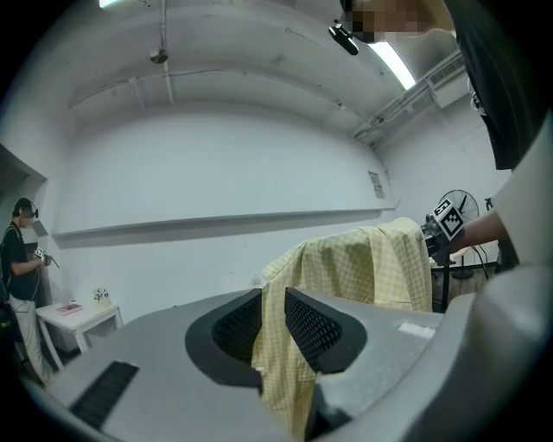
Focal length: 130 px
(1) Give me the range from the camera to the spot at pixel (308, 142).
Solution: about 1653 millimetres
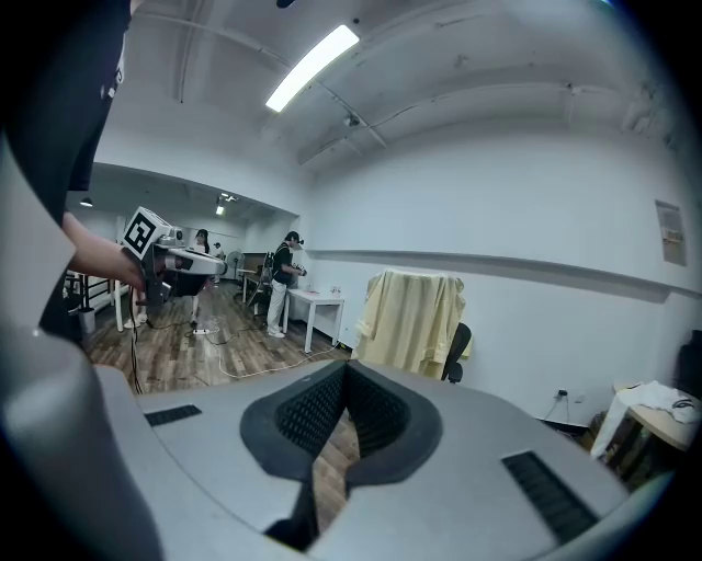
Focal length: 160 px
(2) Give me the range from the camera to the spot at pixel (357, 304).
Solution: about 2358 millimetres
